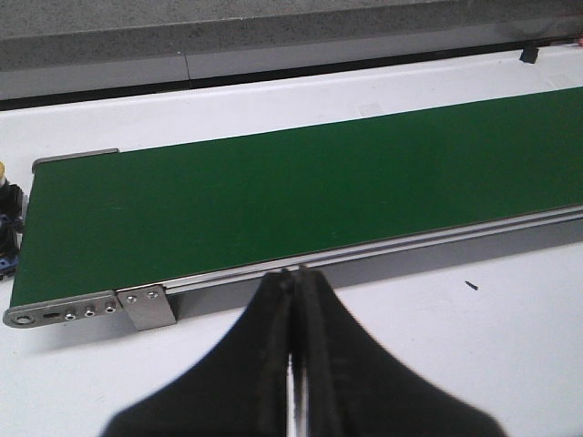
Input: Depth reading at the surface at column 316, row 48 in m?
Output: 0.600 m.
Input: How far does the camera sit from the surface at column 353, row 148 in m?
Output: 0.436 m.
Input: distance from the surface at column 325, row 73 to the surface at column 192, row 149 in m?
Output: 0.274 m.
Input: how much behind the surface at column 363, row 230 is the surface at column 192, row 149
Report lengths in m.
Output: 0.059 m.
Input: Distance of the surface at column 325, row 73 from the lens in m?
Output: 0.629 m.
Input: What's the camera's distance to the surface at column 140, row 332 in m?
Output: 0.389 m.
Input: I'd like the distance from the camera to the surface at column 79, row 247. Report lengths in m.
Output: 0.361 m.
